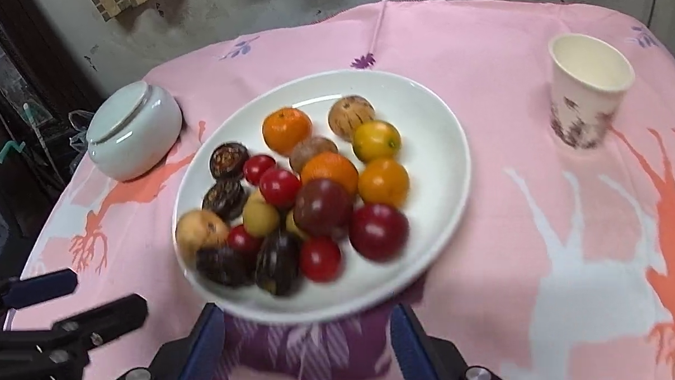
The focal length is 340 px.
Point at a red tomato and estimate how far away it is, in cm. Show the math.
Position in the image: (320, 254)
Endpoints: (320, 237), (320, 282)
Size in pixels = 282 - 237 = 45 px
Real size ≈ 3.0 cm
Distance from the camera = focal length × real size / size in pixels = 340 × 3.0 / 45 = 22.7 cm
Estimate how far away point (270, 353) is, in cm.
23.3
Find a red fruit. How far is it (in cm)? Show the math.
Position in the image: (380, 229)
Endpoints: (349, 232), (408, 232)
Size in pixels = 408 - 349 = 59 px
Real size ≈ 3.8 cm
Distance from the camera = focal length × real size / size in pixels = 340 × 3.8 / 59 = 21.9 cm
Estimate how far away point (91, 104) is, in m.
1.219
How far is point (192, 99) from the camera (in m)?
0.442
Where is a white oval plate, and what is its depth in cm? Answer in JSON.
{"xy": [435, 155], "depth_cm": 26.1}
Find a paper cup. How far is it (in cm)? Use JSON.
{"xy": [575, 118], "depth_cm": 19.4}
